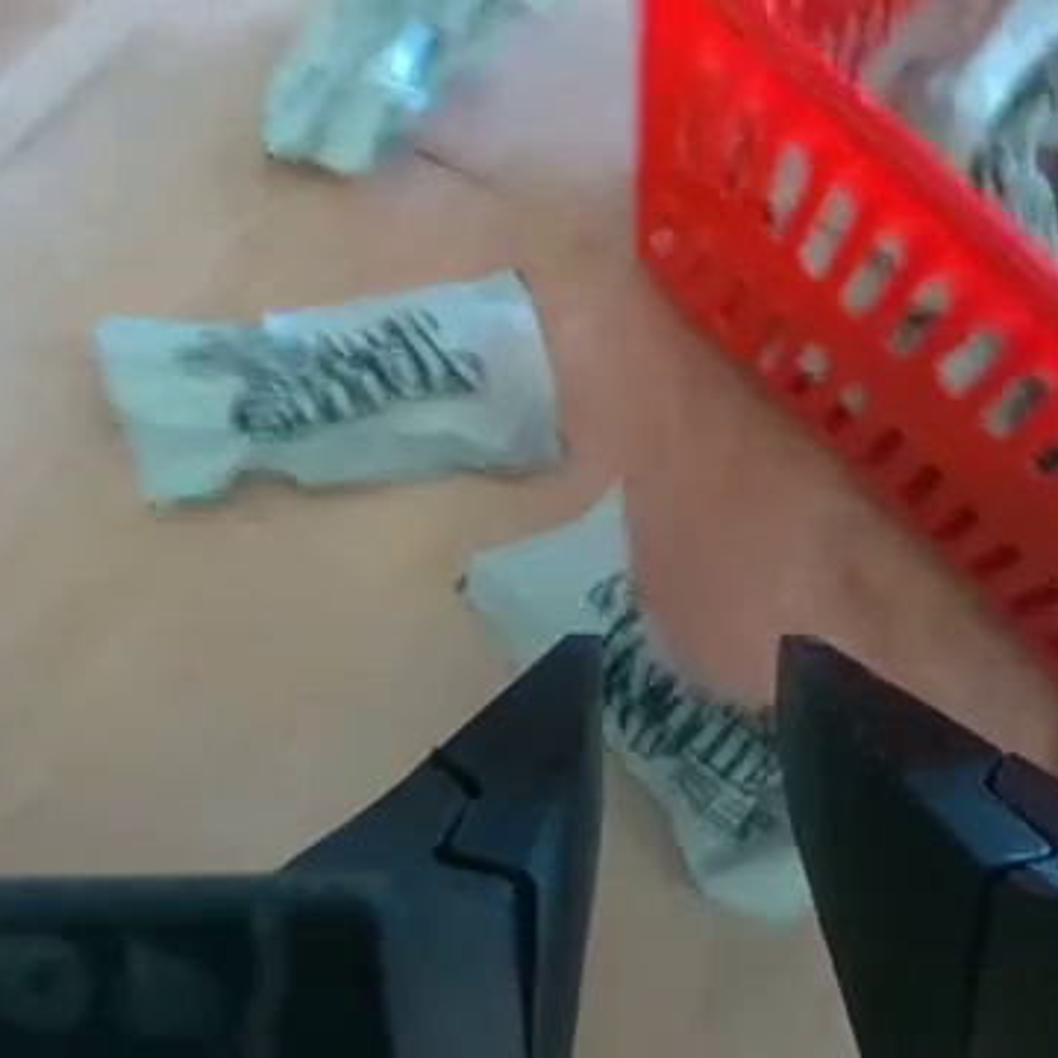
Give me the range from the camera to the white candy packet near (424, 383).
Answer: The depth is 12.2 centimeters.
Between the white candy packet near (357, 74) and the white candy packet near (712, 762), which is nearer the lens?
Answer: Closer: the white candy packet near (712, 762)
